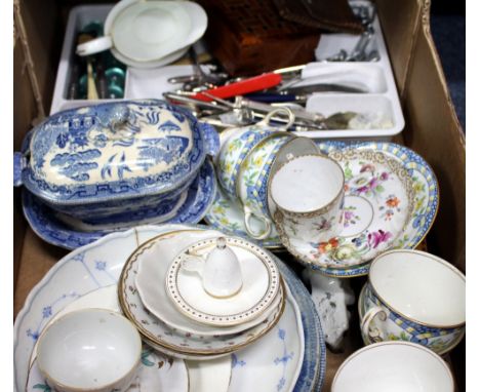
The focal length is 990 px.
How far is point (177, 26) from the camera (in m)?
1.150
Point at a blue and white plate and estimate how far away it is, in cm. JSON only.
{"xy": [82, 238], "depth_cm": 94.0}
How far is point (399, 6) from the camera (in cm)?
111.5
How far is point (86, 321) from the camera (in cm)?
81.2
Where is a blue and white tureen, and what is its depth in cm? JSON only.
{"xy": [115, 159], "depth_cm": 90.6}
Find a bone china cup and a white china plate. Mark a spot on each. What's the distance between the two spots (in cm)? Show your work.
Bone china cup: at (413, 301), depth ≈ 90.1 cm
White china plate: at (173, 336), depth ≈ 81.2 cm
Difference across the image ≈ 21.4 cm
Depth difference = 90.1 - 81.2 = 8.9 cm
Total distance = √(difference across the image² + depth difference²) = √(21.4² + 8.9²) = 23.2 cm
